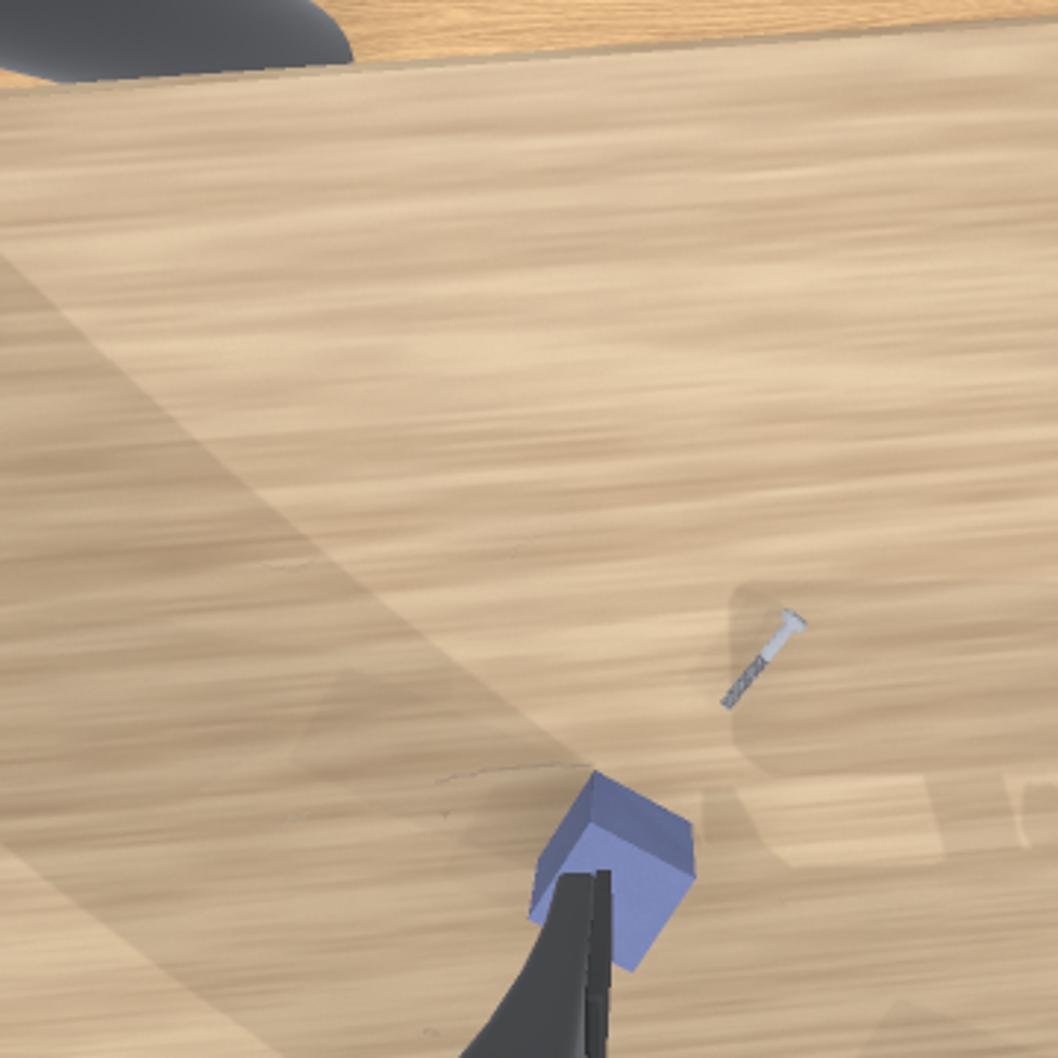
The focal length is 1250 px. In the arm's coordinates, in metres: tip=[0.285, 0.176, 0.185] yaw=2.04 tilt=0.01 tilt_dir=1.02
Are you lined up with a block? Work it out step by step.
Block: at (633, 853)
Spot straight below the gripper: (766, 617)
Error right in the image: about -0.028 m
Error up in the image: about -0.041 m
Image right, in the arm's axes = (cos(yaw), sin(yaw)) = (cos(2.04), sin(2.04)) = (-0.452, 0.892)
Image up, in the arm's axes = (-sin(yaw), cos(yaw)) = (-0.892, -0.452)
Move = error right * image right + error up * image up = -0.028 * (-0.452, 0.892) + (-0.041) * (-0.892, -0.452) = (0.049, -0.006) m
Goal = tip + move = (0.285, 0.176) + (0.049, -0.006) = (0.334, 0.170) m
Length of the move = sqrt(0.049^2 + (-0.006)^2) = 0.049 m
Lined up (within 0.02 m)? 0.049 >= 0.02, so no
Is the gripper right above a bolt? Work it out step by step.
Bolt: at (765, 656)
Spot straight below the gripper: (766, 617)
Error right in the image: about -0.001 m
Error up in the image: about -0.007 m
Image right, in the arm's axes = (cos(yaw), sin(yaw)) = (cos(2.04), sin(2.04)) = (-0.452, 0.892)
Image up, in the arm's axes = (-sin(yaw), cos(yaw)) = (-0.892, -0.452)
Move = error right * image right + error up * image up = -0.001 * (-0.452, 0.892) + (-0.007) * (-0.892, -0.452) = (0.007, 0.002) m
Goal = tip + move = (0.285, 0.176) + (0.007, 0.002) = (0.292, 0.178) m
Length of the move = sqrt(0.007^2 + 0.002^2) = 0.007 m
Lined up (within 0.02 m)? 0.007 < 0.02, so yes
